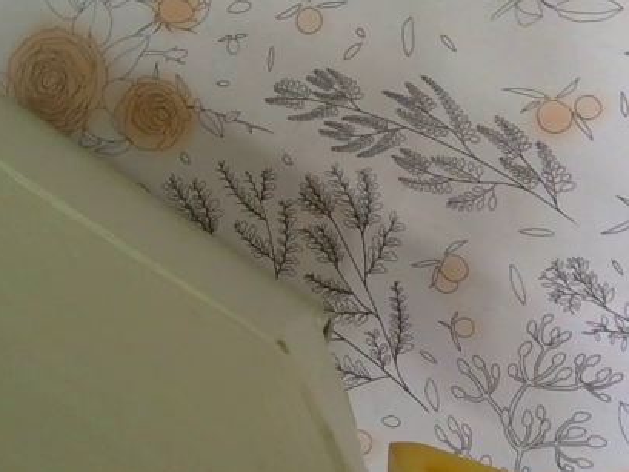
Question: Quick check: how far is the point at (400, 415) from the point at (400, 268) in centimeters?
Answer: 5.2

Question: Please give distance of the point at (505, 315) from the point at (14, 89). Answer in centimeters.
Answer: 19.8

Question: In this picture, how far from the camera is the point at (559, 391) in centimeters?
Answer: 19.7

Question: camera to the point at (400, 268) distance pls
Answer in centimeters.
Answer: 20.6

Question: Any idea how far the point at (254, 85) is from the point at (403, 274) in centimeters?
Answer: 8.5

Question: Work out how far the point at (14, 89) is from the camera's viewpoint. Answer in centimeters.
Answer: 23.1

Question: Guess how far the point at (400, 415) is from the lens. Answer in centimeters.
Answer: 20.7

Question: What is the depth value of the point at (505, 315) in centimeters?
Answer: 20.0

